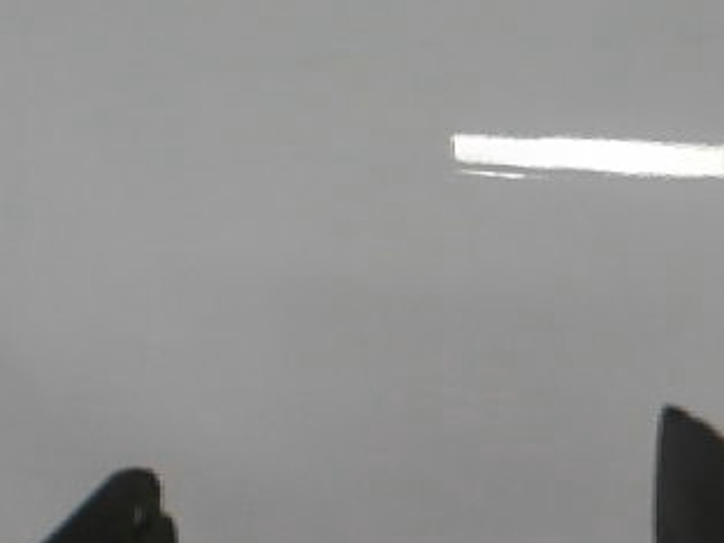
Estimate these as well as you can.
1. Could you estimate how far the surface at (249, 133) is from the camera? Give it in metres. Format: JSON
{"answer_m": 0.408}
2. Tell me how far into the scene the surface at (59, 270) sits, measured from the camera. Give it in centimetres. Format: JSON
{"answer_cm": 42.4}
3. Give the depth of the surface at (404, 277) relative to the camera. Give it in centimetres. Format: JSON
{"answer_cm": 40.2}
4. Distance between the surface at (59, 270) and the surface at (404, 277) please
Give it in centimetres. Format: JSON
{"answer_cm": 12.8}
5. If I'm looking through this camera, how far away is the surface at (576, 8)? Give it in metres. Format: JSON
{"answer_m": 0.383}
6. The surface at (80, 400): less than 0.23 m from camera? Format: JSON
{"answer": false}
